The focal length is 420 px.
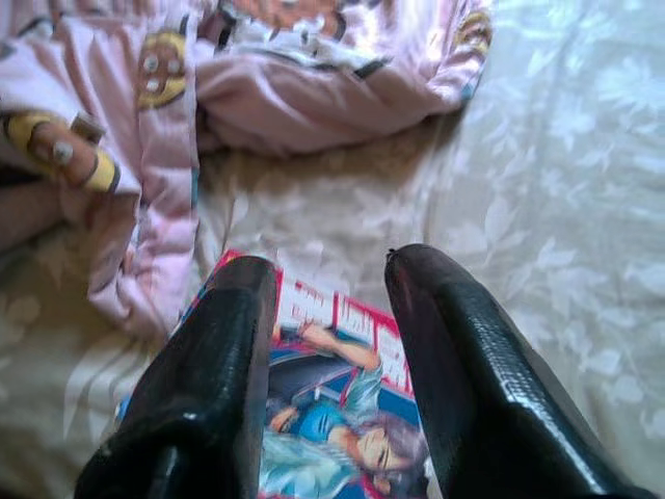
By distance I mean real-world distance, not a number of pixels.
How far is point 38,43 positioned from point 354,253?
1.129 feet

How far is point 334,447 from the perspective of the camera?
273mm

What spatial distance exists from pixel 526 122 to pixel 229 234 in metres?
0.327

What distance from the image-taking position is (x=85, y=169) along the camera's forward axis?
0.930ft

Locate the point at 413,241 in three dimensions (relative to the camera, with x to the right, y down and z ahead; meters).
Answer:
(0.072, -0.004, 0.366)

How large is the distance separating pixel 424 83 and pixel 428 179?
87mm

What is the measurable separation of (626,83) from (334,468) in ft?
1.675

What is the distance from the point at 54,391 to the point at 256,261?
30.1cm

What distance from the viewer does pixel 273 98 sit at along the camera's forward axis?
360 mm

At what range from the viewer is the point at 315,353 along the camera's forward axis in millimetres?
306

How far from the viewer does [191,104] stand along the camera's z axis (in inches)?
14.20

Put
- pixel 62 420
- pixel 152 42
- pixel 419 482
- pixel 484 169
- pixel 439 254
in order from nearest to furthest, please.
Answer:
pixel 439 254 → pixel 419 482 → pixel 62 420 → pixel 152 42 → pixel 484 169

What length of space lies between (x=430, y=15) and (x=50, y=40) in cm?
40.5

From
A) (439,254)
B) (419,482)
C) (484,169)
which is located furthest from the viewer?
(484,169)

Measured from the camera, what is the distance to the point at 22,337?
0.324m

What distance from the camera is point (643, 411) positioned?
0.299 meters

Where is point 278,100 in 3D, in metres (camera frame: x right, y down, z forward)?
(-0.045, -0.126, 0.363)

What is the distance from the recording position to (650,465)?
28.3 centimetres

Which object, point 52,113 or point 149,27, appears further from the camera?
point 149,27

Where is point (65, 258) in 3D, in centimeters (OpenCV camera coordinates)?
(-22.5, 1.1, 35.4)

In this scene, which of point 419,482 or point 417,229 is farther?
point 417,229

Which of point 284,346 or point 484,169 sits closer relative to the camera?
point 284,346

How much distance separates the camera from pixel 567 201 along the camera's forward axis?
0.391m
